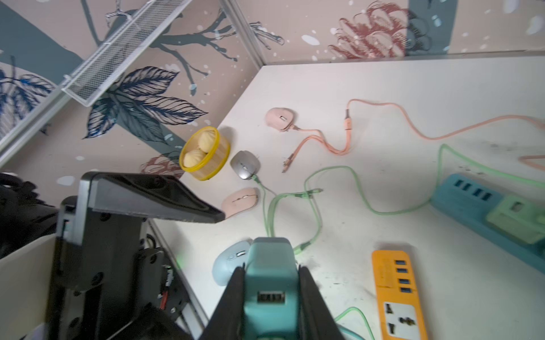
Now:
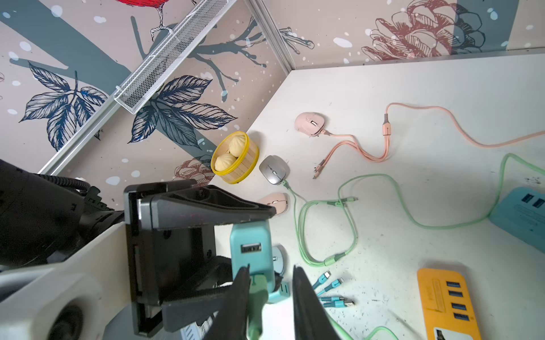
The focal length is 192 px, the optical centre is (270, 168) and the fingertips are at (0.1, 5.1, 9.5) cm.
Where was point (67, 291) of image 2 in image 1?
out of view
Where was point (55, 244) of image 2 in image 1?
out of view
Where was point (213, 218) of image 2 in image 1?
[155, 210]
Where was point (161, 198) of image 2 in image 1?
[104, 177]
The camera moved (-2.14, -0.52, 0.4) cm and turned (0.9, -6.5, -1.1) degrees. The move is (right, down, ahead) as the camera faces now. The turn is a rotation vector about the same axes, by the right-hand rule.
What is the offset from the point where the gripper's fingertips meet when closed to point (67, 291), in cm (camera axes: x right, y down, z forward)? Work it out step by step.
Match in image 1: out of view, so can't triangulate
Estimated depth: about 7.7 cm
Right of the camera: about -8.2 cm
Down from the camera: about 4.7 cm
From the fingertips = (right, down, depth) - fingertips = (-8.2, 4.7, 7.7) - (0.1, 5.1, 9.5) = (-8.3, -0.4, -1.8) cm
Would closing now pinch that exact spot? no
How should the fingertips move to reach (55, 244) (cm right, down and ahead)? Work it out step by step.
Match in image 1: out of view, so can't triangulate
Estimated depth: about 13.9 cm
Right of the camera: about -15.7 cm
Down from the camera: about 5.2 cm
From the fingertips = (right, down, depth) - fingertips = (-15.7, 5.2, 13.9) - (0.1, 5.1, 9.5) = (-15.8, 0.1, 4.4) cm
Would closing now pinch that exact spot? no
